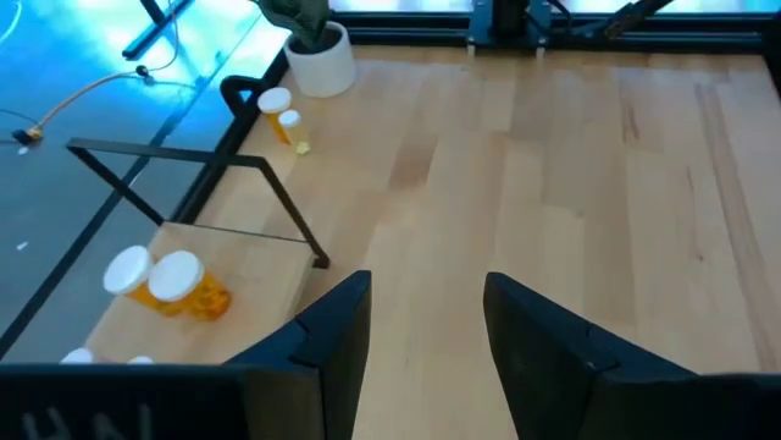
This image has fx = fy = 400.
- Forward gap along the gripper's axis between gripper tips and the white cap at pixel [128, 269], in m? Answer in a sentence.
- Counting only the direction the gripper points, the white cap at pixel [128, 269] is ahead of the jaw tips by 0.214 metres.
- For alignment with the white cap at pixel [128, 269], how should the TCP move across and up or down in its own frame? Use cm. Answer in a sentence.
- To line the gripper up with the white cap at pixel [128, 269] in its own frame, it should move 24.5 centimetres left and 10.0 centimetres down.
